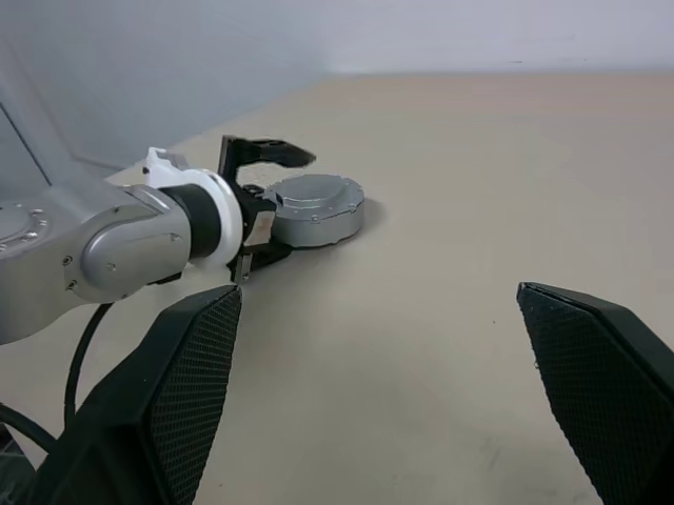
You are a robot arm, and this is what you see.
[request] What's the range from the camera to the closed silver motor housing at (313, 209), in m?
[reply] Roughly 0.335 m.
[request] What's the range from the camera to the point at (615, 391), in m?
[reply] Roughly 0.068 m.
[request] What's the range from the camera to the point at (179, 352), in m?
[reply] Roughly 0.067 m.
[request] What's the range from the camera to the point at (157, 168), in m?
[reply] Roughly 0.280 m.
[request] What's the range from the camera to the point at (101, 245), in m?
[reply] Roughly 0.200 m.
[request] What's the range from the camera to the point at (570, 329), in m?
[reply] Roughly 0.080 m.
